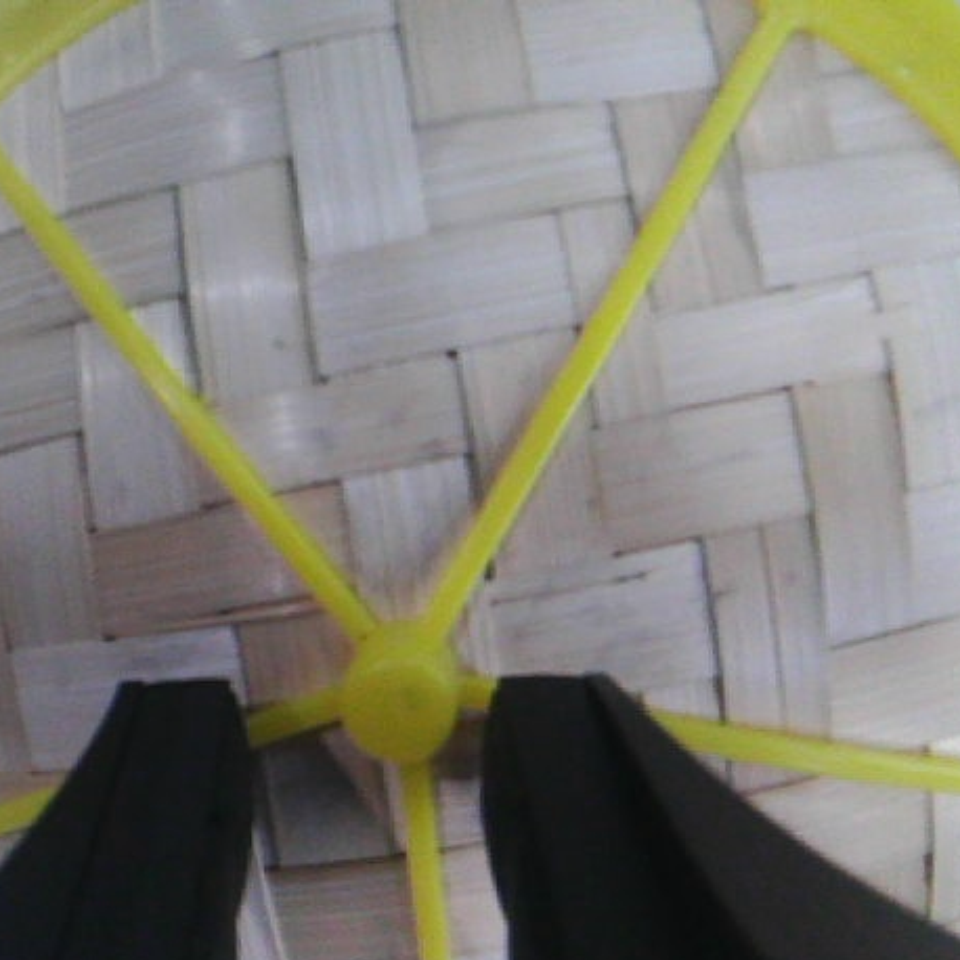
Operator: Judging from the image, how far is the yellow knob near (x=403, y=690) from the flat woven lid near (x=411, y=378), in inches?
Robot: 1.6 inches.
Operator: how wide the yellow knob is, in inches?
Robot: 0.6 inches.
